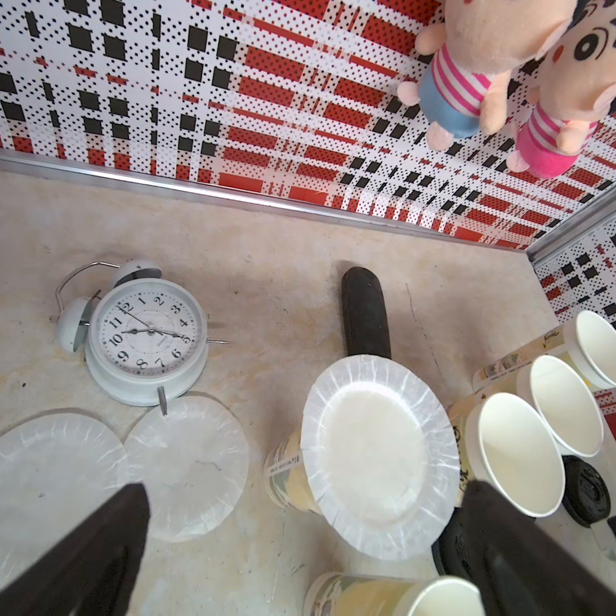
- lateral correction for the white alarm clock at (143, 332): left
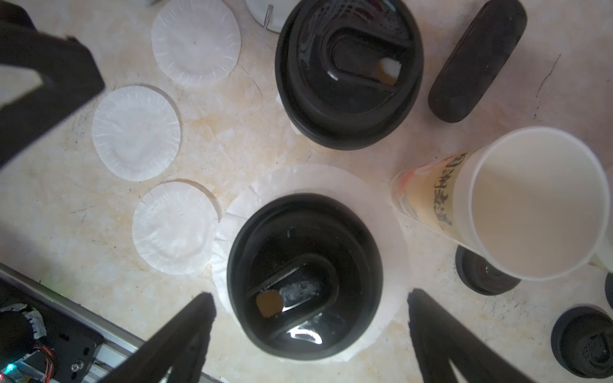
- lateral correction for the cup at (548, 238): right
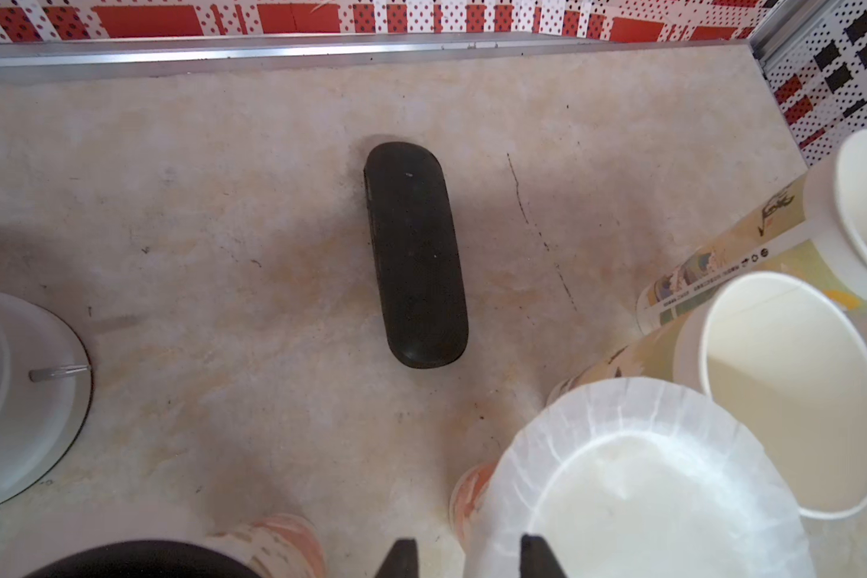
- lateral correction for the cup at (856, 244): right
